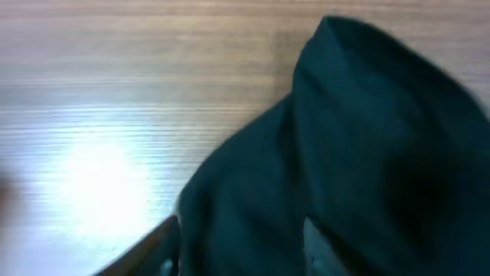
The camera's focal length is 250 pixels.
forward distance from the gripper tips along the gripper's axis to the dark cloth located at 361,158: 65 mm
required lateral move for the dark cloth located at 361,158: right
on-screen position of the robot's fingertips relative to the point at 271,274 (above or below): above
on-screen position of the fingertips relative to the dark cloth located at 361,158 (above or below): below
